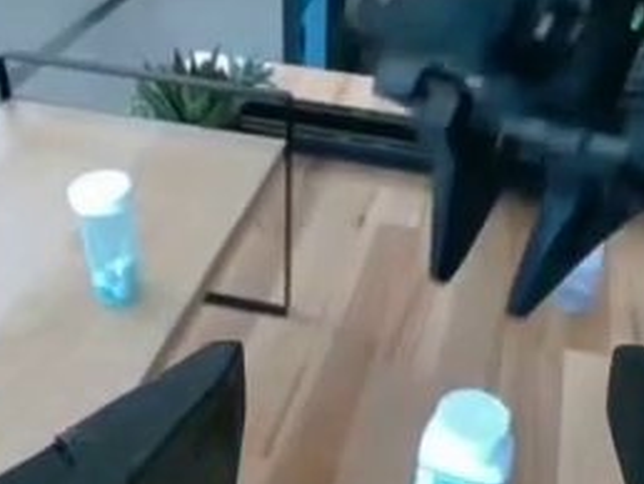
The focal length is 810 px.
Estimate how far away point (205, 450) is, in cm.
8.5
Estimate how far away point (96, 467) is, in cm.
6.9
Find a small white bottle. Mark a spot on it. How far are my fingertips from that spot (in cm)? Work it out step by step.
Where the fingertips would meet: at (444, 384), depth ≈ 11.0 cm
Small white bottle: at (468, 440), depth ≈ 41.7 cm
Forward = object depth − fingertip depth = 41.7 − 11.0 = 30.7 cm
Right of the fingertips ≈ 4.1 cm
Down from the fingertips ≈ 8.2 cm
Distance = √(forward² + right² + down²) = √(30.7² + 4.1² + 8.2²) = 32.0 cm
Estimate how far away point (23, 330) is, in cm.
36.8
